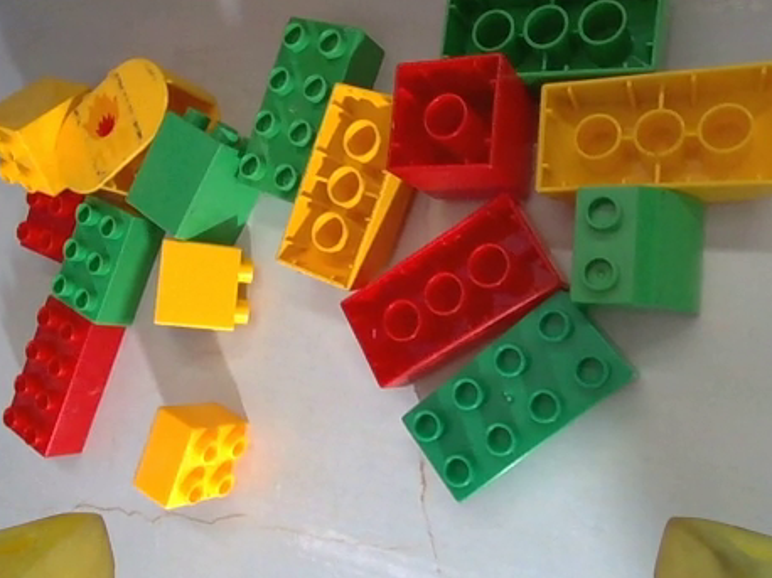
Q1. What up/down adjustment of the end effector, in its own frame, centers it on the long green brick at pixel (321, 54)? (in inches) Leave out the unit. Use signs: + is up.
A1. 2

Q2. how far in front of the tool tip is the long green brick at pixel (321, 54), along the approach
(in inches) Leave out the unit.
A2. 7

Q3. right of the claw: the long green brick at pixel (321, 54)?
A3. No

